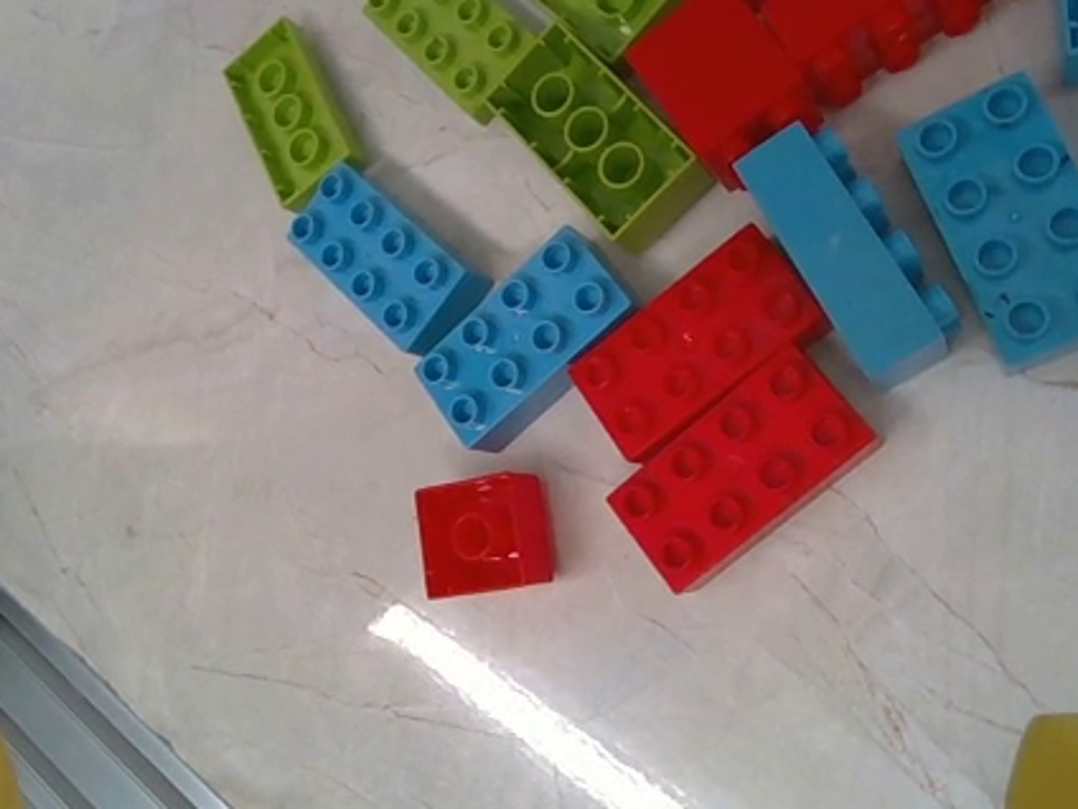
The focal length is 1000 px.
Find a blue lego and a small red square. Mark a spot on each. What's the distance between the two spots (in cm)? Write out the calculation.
Blue lego: at (413, 288), depth ≈ 30.3 cm
Small red square: at (486, 525), depth ≈ 27.8 cm
Gap in the image plane ≈ 7.2 cm
Depth gap = 30.3 − 27.8 = 2.5 cm
Total distance = √(gap in the image plane² + depth gap²) = √(7.2² + 2.5²) = 7.6 cm
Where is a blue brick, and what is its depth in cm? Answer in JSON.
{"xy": [1046, 265], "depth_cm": 22.4}
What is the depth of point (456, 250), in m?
0.310
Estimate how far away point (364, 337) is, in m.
0.332
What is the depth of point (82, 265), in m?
0.399
